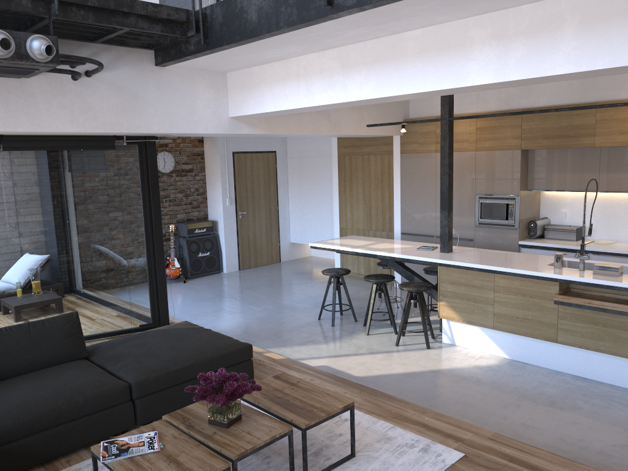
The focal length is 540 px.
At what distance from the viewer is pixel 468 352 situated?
545cm

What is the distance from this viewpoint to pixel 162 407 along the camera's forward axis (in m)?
3.75

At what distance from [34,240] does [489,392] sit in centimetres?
443

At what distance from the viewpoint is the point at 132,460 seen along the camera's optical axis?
2.62 metres

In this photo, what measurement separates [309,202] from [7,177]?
5755 millimetres

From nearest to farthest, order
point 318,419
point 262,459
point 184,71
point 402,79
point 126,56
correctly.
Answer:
point 318,419 → point 262,459 → point 402,79 → point 126,56 → point 184,71

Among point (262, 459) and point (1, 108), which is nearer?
point (262, 459)

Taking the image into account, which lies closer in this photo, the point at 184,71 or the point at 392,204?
the point at 184,71

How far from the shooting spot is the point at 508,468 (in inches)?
121

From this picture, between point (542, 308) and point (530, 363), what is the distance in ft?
1.98

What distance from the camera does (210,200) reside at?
9.73m

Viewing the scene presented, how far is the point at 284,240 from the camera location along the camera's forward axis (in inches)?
416

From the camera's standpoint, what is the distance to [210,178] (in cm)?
965

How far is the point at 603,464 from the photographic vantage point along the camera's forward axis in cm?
344

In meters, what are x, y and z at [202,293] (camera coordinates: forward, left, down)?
(8.24, 1.70, 0.75)

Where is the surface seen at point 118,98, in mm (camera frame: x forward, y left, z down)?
(4840, 1744, -1294)

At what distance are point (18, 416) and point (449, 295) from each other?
12.9ft

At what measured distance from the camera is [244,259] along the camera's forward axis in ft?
32.5

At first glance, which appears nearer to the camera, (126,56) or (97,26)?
(97,26)

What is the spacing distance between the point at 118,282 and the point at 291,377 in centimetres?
289

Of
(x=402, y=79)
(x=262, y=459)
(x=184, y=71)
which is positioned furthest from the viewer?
(x=184, y=71)

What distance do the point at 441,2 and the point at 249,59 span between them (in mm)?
2125

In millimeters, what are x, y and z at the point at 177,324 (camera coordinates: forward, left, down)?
(4759, 1194, 702)
